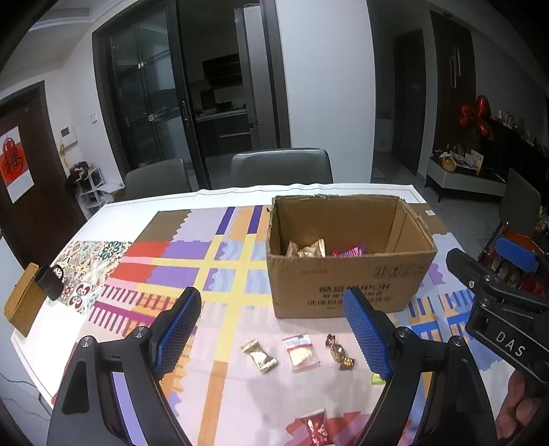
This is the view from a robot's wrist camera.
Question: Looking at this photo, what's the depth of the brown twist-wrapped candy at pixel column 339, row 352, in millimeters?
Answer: The depth is 261 millimeters.

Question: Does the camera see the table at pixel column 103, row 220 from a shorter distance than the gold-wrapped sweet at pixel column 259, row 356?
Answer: no

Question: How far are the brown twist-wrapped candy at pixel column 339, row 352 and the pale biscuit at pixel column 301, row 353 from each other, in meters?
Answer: Just about 0.057 meters.

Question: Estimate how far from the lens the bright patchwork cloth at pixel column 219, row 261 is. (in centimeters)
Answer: Roughly 46.3 centimeters.

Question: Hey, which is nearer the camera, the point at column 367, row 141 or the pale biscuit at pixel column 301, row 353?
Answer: Pretty sure it's the pale biscuit at pixel column 301, row 353.

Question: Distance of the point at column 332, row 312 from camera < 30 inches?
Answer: yes

